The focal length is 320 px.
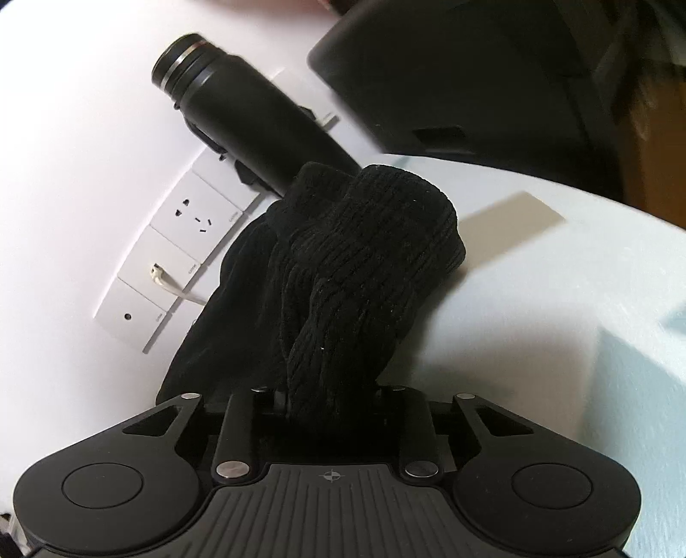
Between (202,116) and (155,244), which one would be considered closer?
(202,116)

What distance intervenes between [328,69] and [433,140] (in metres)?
0.12

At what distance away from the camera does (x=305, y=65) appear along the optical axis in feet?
0.98

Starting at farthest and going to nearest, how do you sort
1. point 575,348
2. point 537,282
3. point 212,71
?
point 212,71, point 537,282, point 575,348

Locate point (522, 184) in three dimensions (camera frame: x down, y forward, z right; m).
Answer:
(-0.078, 0.184, 0.137)

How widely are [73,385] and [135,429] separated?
0.58 meters

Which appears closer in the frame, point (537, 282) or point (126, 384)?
point (537, 282)

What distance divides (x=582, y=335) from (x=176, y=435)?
0.16 metres

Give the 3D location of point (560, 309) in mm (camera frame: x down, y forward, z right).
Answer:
(7, 130, 117)

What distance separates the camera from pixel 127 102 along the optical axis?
0.919 feet

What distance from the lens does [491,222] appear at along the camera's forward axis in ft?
0.63

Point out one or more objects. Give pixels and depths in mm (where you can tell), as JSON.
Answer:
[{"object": "wall sockets", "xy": [172, 262], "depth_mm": 379}, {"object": "black knitted garment", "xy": [360, 275]}, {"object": "black flask", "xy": [240, 125], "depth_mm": 242}]

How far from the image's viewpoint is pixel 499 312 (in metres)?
0.16

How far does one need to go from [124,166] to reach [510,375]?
17.19 inches

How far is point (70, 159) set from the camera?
0.971 ft

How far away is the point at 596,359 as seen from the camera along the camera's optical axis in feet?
0.34

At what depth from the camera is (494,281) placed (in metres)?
0.17

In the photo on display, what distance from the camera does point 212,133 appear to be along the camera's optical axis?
252 mm
